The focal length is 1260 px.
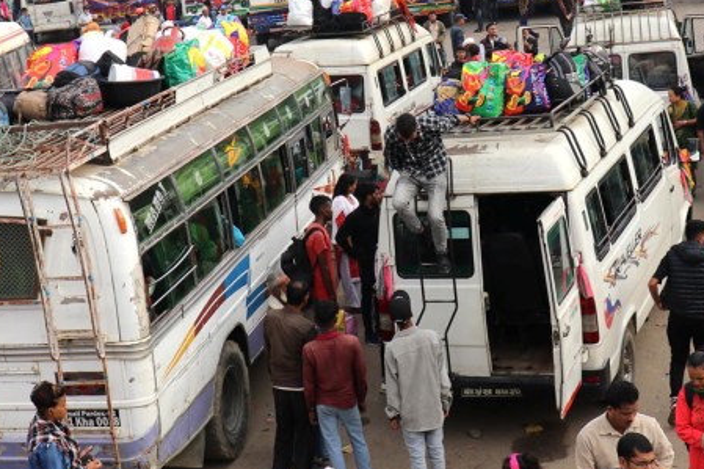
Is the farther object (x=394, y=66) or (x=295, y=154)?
(x=394, y=66)

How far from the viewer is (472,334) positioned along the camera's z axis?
914 centimetres

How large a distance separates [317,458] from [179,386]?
1.35 m

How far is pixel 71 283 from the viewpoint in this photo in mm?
8207

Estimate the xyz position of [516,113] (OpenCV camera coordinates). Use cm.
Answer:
(129, -94, 979)

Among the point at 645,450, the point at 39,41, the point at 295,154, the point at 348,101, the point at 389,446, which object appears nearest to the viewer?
the point at 645,450

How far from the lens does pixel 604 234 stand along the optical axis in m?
9.58

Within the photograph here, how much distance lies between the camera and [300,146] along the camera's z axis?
42.1ft

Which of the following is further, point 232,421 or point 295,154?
point 295,154

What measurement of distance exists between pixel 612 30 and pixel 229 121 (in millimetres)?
7025

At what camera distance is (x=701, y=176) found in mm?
16635

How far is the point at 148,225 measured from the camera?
860 centimetres

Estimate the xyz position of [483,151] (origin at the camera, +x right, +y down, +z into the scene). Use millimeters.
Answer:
(940, -593, 8963)

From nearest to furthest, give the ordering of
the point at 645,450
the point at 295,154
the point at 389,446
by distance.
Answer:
the point at 645,450, the point at 389,446, the point at 295,154

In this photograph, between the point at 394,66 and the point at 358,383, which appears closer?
the point at 358,383

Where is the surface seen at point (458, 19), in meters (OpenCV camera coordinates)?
(2.80, -5.63, 32.79)

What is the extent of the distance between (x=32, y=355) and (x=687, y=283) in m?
4.70

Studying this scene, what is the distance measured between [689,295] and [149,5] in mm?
24671

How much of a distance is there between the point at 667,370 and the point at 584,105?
2.47m

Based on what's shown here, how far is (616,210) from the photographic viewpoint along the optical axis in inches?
397

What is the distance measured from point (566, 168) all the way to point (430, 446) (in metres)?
2.15

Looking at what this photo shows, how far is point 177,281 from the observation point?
9.00 meters

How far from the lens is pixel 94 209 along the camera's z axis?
8.09m
